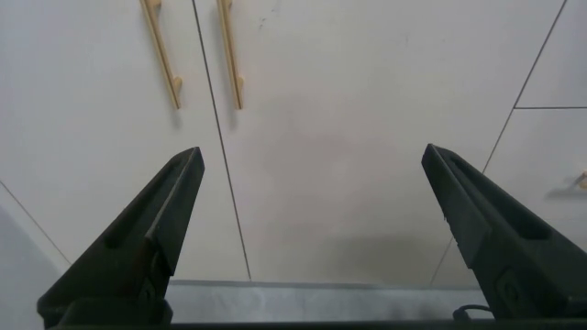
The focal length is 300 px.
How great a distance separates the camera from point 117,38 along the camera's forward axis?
0.33 meters

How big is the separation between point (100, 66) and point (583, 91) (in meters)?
0.59

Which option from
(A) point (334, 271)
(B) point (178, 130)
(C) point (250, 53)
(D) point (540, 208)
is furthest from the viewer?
(A) point (334, 271)

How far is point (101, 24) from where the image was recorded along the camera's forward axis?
0.32 meters

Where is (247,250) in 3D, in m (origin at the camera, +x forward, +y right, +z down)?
(0.586, -0.090, 0.161)

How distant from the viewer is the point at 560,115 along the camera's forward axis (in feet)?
1.27

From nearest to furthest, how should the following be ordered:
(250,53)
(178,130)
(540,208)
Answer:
(250,53)
(178,130)
(540,208)

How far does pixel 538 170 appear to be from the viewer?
0.45 meters

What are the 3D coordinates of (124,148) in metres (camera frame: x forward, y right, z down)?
(0.427, -0.242, -0.029)

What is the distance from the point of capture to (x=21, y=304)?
58.3cm

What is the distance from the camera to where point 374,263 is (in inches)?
24.11

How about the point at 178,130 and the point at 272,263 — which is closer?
the point at 178,130

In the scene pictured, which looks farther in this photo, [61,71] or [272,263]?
[272,263]

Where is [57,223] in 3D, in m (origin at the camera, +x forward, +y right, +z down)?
(0.540, -0.432, 0.100)

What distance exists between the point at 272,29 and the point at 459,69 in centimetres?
22.1

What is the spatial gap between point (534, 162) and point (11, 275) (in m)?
0.92

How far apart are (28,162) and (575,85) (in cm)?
75.5

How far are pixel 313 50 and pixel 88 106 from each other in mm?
296

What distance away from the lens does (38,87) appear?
0.36m

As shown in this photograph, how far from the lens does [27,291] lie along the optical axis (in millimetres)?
587

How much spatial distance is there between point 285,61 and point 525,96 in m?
0.30

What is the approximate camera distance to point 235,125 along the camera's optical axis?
399 mm

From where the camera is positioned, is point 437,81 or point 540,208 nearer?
point 437,81
